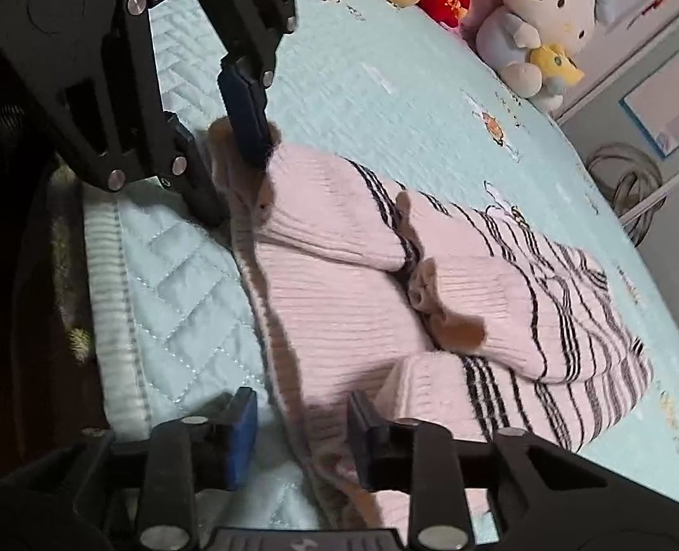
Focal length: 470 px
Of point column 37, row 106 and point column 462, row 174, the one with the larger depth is point column 462, row 174.
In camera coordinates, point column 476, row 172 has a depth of 51.8 centimetres.
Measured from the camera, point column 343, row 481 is 14.5 centimetres away.
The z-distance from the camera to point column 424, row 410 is 18.8 centimetres.
